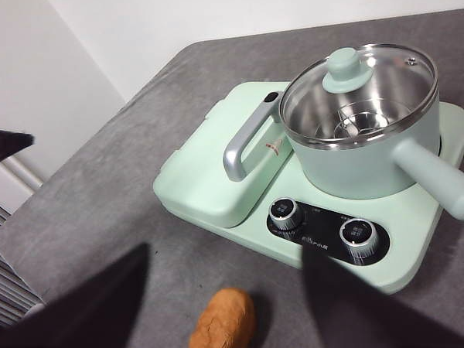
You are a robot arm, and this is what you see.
1. what in-plane offset gets the end effector aligned with the lid at pixel (361,94) in the wrist cam view
Report lengths in centimetres. A rough figure will do.
Move the gripper 15 centimetres right and 1 centimetre up.
2. what in-plane offset gets the end effector aligned with the potato in the wrist cam view
Report lengths in centimetres. A rough figure will do.
Move the gripper 0 centimetres right and 21 centimetres down.
3. gripper pushed 36 centimetres where it points... still short of the potato? True or false?
false
4. What's the remaining forward stroke to the lid at pixel (361,94)? Report lengths in centimetres. A rough figure will do.
27 centimetres forward.
